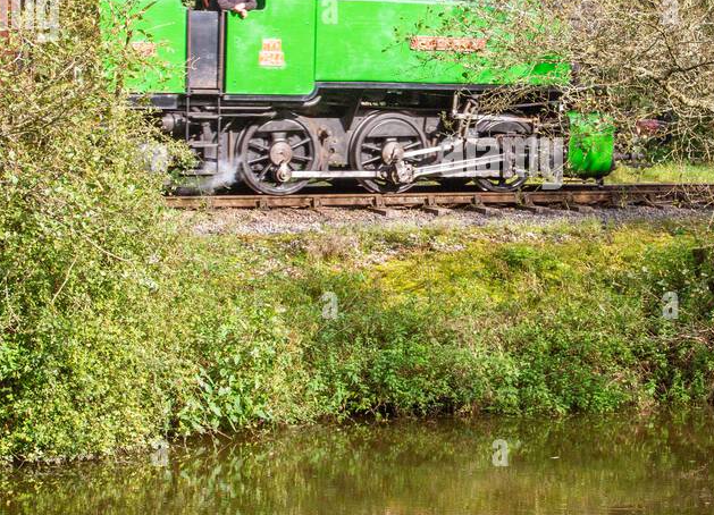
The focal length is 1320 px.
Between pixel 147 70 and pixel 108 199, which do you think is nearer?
pixel 108 199

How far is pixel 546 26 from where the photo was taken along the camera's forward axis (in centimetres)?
1300

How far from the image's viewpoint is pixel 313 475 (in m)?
10.6

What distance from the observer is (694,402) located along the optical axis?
12695mm

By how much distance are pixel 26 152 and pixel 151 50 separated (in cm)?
327

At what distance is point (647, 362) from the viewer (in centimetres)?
1268

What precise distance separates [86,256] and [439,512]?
11.0 feet

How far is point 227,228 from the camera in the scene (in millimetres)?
12810

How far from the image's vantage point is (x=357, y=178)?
609 inches

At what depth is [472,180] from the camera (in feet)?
53.9

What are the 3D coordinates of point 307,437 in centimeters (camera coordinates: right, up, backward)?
(-42, -153, -1145)

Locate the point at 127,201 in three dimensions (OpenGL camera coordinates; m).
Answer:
(-1.79, 0.45, -10.66)

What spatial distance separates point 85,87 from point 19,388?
2388mm

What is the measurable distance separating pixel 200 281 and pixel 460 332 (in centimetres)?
247

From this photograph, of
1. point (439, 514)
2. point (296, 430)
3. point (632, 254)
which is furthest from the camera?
point (632, 254)

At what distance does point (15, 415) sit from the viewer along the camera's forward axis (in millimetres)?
10560

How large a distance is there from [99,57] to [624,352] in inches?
220

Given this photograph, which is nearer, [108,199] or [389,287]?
[108,199]

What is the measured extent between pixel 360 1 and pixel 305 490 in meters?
6.73

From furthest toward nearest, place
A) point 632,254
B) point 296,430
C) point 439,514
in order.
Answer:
point 632,254, point 296,430, point 439,514

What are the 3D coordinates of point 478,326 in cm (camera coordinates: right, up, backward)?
(114, -64, -1236)

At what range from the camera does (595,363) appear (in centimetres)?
1254

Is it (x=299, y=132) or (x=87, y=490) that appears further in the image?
(x=299, y=132)
